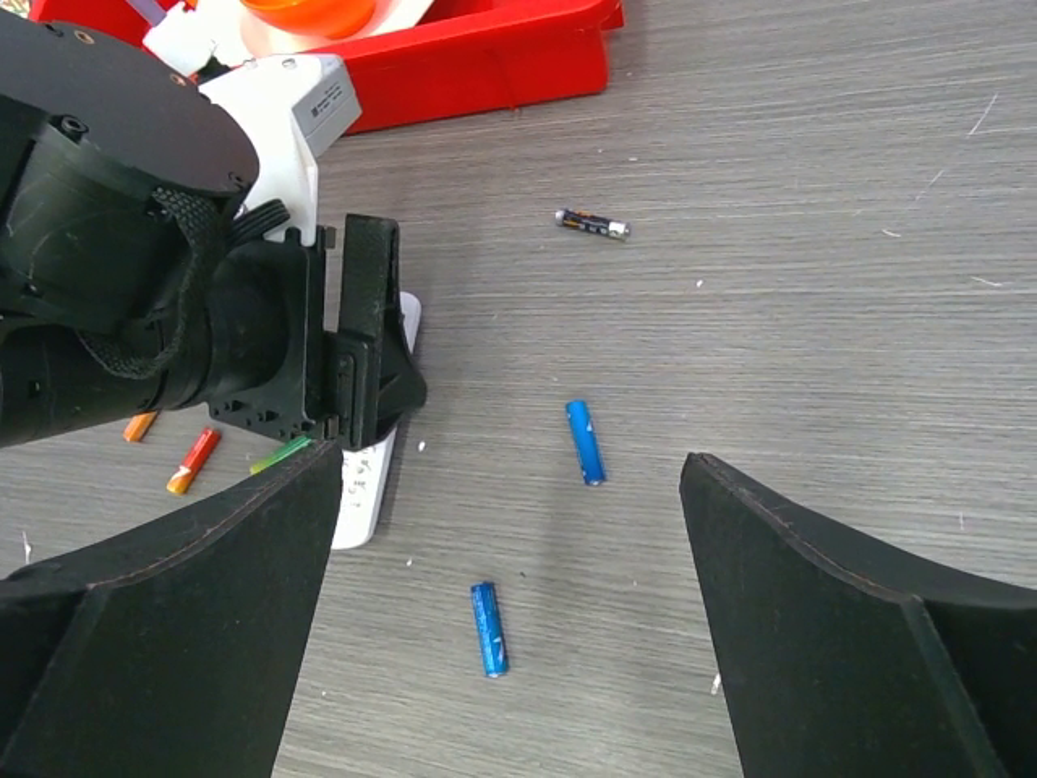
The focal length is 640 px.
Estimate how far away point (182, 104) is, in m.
0.164
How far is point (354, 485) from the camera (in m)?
0.326
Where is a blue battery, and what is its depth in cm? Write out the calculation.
Location: (483, 595)
Edges: (481, 584), (498, 676)
Apparent size = sqrt((498 - 481)**2 + (676 - 584)**2) = 94 px
Physical size ~ 4.2 cm
Depth = focal length * physical size / apparent size = 640 * 4.2 / 94 = 28.6 cm
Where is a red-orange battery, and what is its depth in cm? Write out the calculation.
Location: (206, 441)
Edges: (173, 493), (215, 430)
Apparent size = sqrt((215 - 173)**2 + (493 - 430)**2) = 76 px
Physical size ~ 4.4 cm
Depth = focal length * physical size / apparent size = 640 * 4.4 / 76 = 37.1 cm
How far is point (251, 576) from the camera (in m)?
0.102
